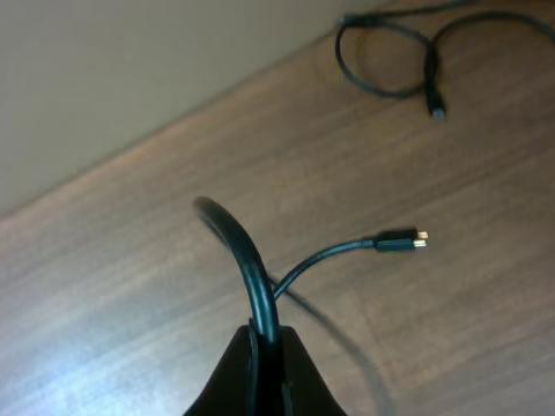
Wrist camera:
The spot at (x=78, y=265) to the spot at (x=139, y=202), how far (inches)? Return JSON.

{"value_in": 4.1}

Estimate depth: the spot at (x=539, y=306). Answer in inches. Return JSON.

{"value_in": 13.2}

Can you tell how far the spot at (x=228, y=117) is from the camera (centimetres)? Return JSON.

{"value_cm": 47.5}

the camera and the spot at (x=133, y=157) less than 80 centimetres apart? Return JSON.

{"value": true}

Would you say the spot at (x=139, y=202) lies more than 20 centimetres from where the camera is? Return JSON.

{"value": true}

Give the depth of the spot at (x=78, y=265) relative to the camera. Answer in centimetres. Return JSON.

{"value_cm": 44.8}

